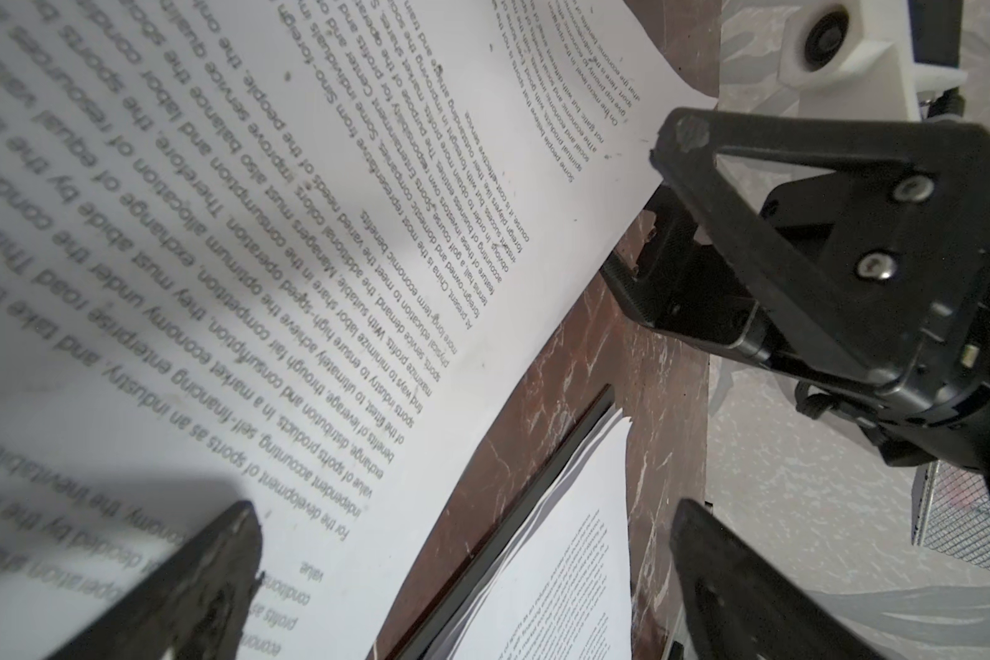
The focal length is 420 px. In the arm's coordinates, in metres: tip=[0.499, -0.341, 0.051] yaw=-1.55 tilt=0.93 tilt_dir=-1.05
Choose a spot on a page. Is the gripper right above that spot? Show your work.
Page: pixel (263, 179)
Going straight down, the gripper lands at: (355, 469)
Offset right in the image ≈ -0.024 m
Offset up in the image ≈ 0.074 m
Image right, in the arm's axes = (cos(yaw), sin(yaw)) = (cos(-1.55), sin(-1.55)) = (0.021, -1.000)
Image up, in the arm's axes = (-sin(yaw), cos(yaw)) = (1.000, 0.021)
Move = offset right × image right + offset up × image up = -0.024 × (0.021, -1.000) + 0.074 × (1.000, 0.021) = (0.073, 0.026) m
Goal = tip + move = (0.499, -0.341) + (0.073, 0.026) = (0.572, -0.315) m
Distance to move = √(0.073² + 0.026²) = 0.077 m
Lined up (within 0.02 m)? 0.077 ≥ 0.02, so no
